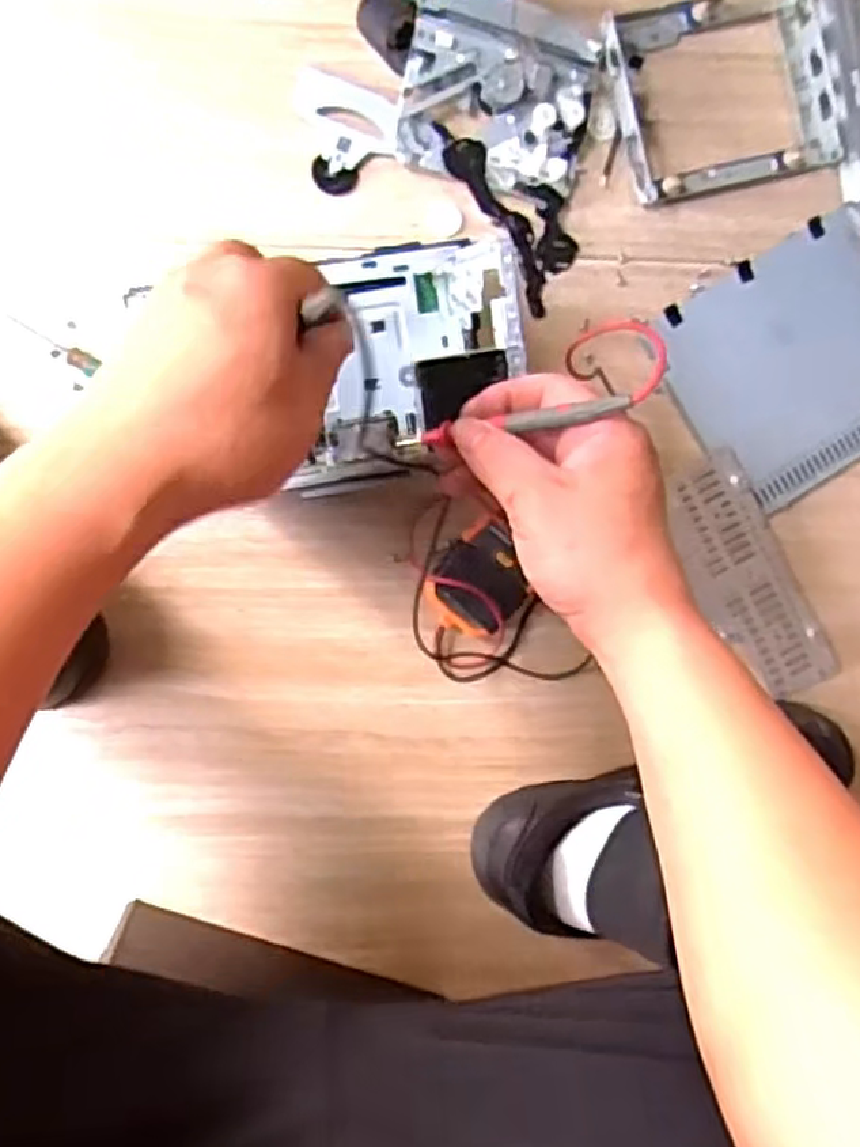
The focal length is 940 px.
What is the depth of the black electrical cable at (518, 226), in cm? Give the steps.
Edges: (433, 125), (545, 315)
Actual span ≈ 14.8 cm
Span in the image = sqrt((545 - 433)^2 + (315 - 125)^2) = 221 px
Distance from the camera = focal length * actual span / span in the image = 940 * 14.8 / 221 = 63.0 cm
